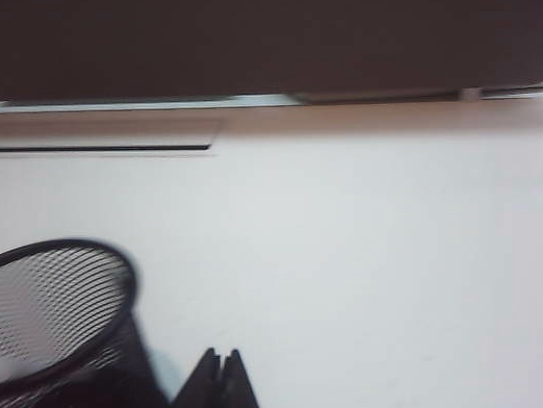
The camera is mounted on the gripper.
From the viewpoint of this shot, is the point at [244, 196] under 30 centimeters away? Nope
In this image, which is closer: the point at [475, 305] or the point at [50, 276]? The point at [50, 276]
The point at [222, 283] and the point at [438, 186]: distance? Approx. 23.1 centimeters
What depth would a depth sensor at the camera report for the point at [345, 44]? Approx. 60.1 centimeters
